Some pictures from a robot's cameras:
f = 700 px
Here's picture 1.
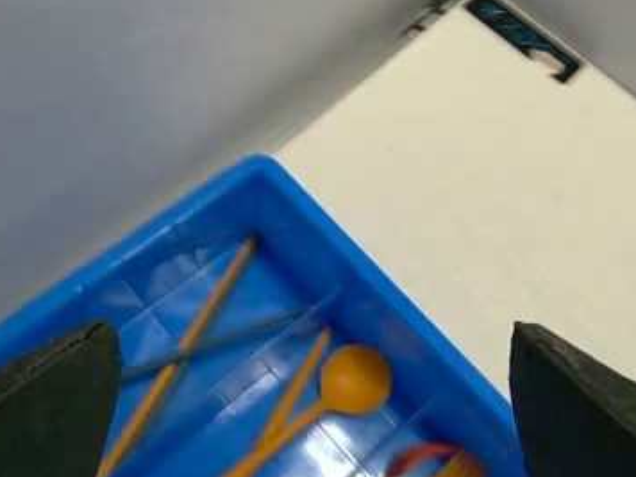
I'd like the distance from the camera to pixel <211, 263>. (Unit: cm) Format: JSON {"value_cm": 46.2}
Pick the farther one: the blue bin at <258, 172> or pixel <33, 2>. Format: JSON {"value": "blue bin at <258, 172>"}
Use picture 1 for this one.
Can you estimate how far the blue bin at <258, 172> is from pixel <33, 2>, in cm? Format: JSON {"value_cm": 15.1}
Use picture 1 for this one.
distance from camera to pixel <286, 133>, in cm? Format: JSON {"value_cm": 53.7}
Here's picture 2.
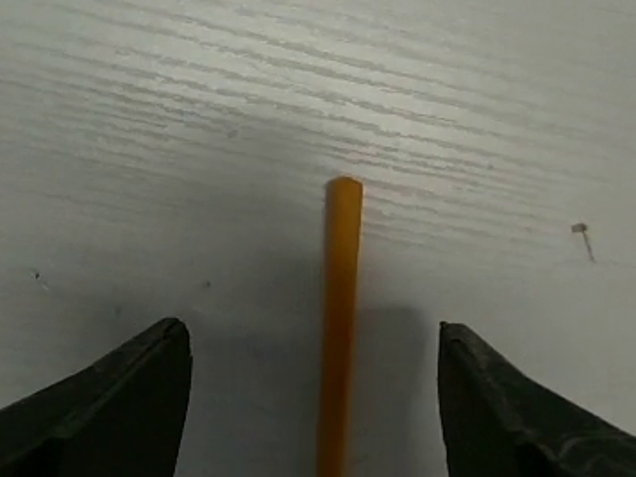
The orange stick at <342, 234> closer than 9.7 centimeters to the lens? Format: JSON {"value": false}
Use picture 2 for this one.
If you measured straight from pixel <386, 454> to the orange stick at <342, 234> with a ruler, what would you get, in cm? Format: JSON {"value_cm": 5.5}
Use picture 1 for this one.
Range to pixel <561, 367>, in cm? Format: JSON {"value_cm": 11.2}
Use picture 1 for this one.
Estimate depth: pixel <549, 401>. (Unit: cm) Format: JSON {"value_cm": 11.8}
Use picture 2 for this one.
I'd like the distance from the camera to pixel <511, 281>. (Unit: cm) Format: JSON {"value_cm": 16.6}
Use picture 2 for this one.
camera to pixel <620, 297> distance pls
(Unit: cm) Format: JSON {"value_cm": 16.9}
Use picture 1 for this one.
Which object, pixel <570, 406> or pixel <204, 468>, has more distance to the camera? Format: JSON {"value": "pixel <204, 468>"}
